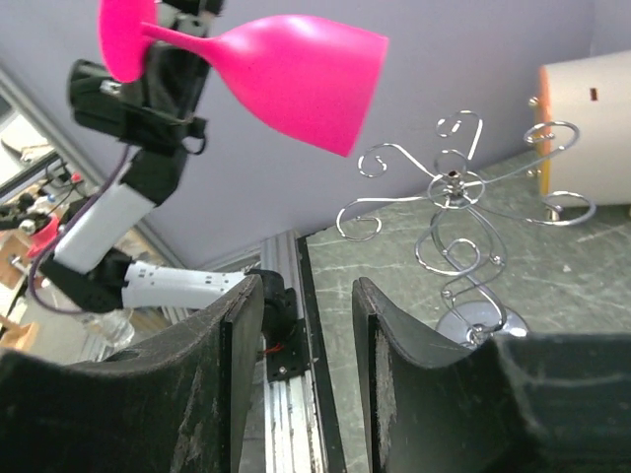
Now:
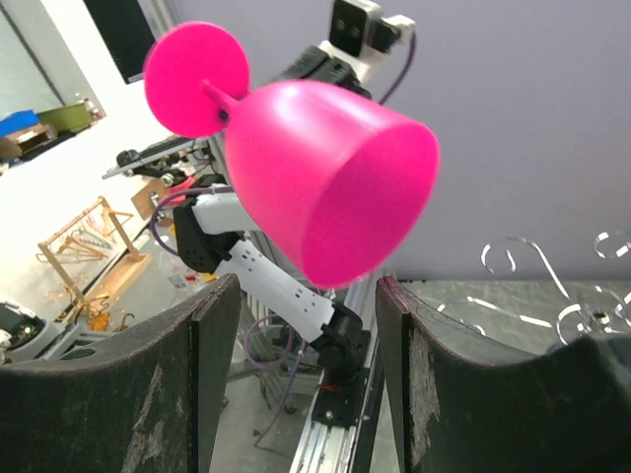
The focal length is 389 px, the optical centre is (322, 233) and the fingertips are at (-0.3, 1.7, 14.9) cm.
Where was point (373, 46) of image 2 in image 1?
[206, 8]
